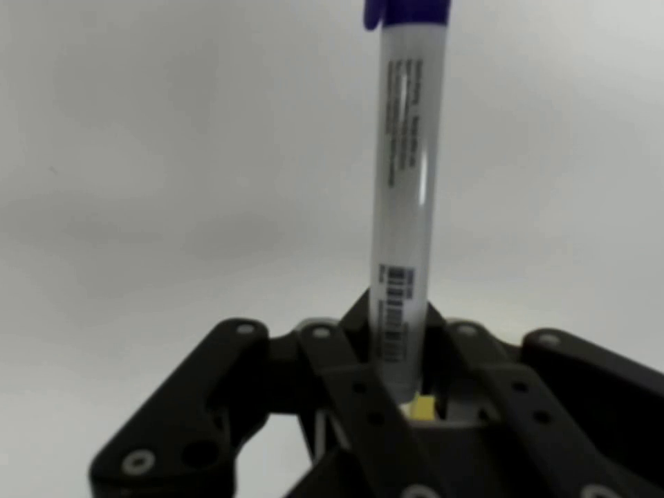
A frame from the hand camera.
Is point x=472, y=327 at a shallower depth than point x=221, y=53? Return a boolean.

true

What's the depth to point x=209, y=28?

0.206 metres

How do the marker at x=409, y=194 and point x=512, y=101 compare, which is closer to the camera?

the marker at x=409, y=194

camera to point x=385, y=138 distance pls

0.122 metres

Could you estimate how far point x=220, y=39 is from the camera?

0.208 metres

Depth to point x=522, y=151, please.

0.269 metres

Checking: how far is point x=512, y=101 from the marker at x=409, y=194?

0.160 metres

